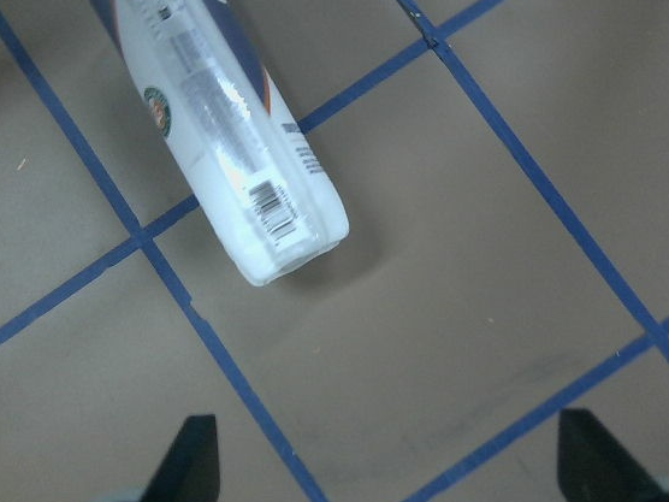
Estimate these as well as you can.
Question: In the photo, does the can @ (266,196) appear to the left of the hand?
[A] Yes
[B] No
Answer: A

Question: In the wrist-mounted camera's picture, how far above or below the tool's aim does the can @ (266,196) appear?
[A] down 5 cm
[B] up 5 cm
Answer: B

